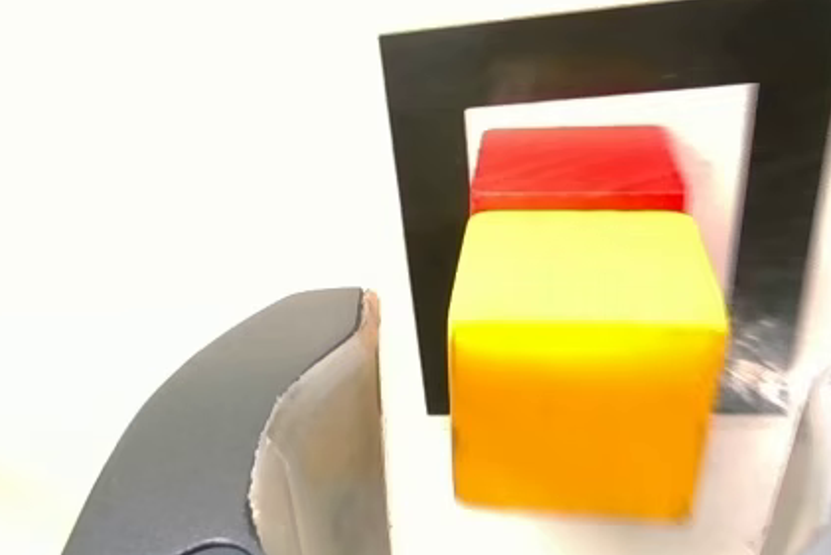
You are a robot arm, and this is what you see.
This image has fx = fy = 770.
Q1. To drag the yellow cube at pixel 585,318 across to the red cube at pixel 531,168, does it go up or down in the image?
A1. Up

Q2. Is the yellow cube at pixel 585,318 too wide to fit between the fingers when they open to 0.02m? True or false?
A2. True

